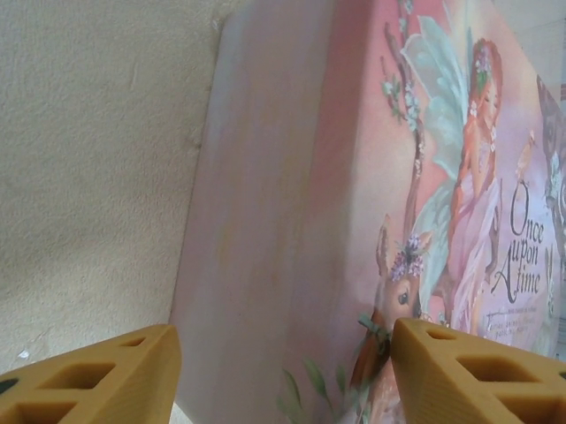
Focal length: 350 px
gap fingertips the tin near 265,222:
1.3 in
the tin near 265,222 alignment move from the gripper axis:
left: 0.3 in and up: 1.0 in
